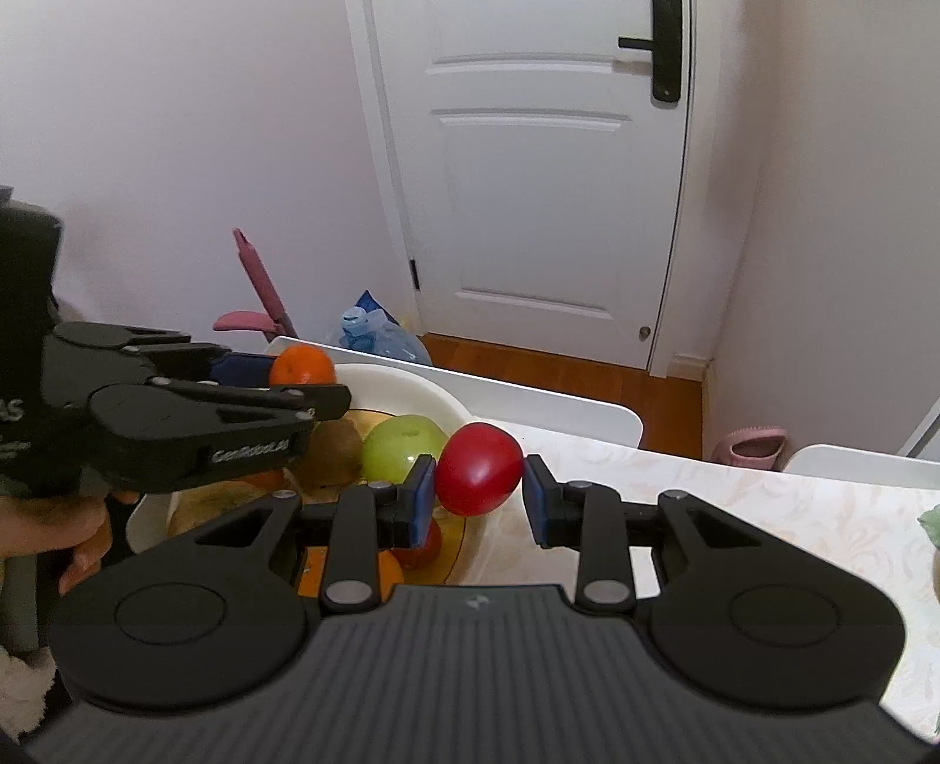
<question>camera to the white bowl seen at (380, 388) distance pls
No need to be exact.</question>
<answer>That's 0.29 meters.</answer>
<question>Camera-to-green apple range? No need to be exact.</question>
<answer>Close to 0.22 meters.</answer>
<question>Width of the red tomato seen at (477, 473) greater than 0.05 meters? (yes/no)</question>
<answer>no</answer>
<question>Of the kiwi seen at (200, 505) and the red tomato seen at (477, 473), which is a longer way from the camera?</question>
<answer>It would be the kiwi.</answer>
